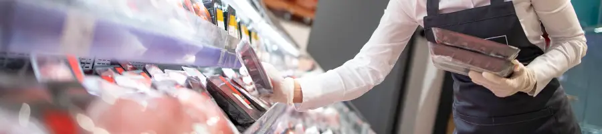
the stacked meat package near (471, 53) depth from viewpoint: 1.575m
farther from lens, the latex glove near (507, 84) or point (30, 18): the latex glove near (507, 84)
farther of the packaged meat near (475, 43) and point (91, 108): the packaged meat near (475, 43)
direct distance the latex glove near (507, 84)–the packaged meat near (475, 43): 0.185m
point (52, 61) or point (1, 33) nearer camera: point (1, 33)
